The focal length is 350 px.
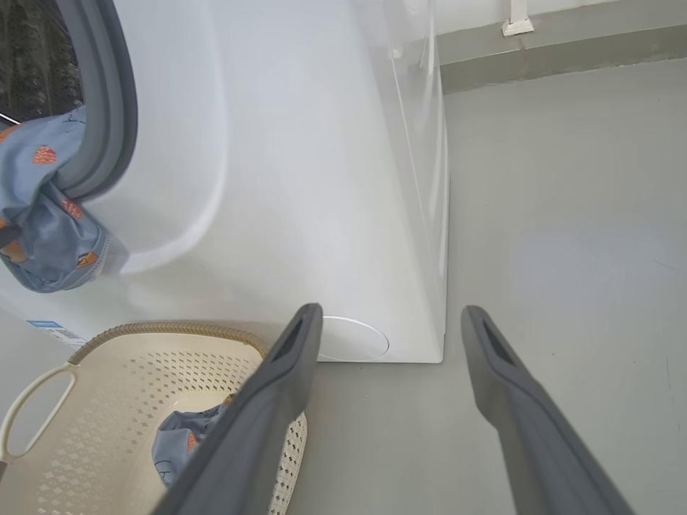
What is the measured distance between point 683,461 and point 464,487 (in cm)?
20.3

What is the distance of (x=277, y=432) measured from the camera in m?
0.071

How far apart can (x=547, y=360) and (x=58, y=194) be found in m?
0.509

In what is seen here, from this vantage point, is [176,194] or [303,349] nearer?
[303,349]

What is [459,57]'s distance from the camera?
78.9 cm

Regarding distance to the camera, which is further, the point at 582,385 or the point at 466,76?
the point at 466,76

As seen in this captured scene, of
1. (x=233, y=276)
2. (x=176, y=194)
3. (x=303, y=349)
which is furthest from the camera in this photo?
(x=233, y=276)

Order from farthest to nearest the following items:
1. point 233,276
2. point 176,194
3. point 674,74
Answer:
point 674,74
point 233,276
point 176,194

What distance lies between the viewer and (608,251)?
436 mm

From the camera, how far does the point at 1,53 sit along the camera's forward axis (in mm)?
444

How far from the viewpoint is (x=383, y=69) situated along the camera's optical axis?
0.180 metres

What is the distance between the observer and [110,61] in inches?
8.37

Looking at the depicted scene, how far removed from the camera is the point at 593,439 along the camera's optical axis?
0.314 m

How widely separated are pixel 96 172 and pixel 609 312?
537 mm

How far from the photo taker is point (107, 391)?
0.465 metres

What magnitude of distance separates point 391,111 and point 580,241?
16.25 inches

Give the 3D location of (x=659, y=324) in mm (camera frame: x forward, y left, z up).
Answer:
(357, -361, -77)

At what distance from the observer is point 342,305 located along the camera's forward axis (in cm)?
33.7

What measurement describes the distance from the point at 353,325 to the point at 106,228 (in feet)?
0.824

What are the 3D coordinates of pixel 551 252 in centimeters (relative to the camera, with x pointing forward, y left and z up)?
(46.6, -29.5, 0.7)

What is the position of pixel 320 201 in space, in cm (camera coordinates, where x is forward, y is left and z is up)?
(23.9, 1.5, 3.8)

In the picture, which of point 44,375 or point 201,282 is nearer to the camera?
point 201,282

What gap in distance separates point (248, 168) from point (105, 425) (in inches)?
16.93
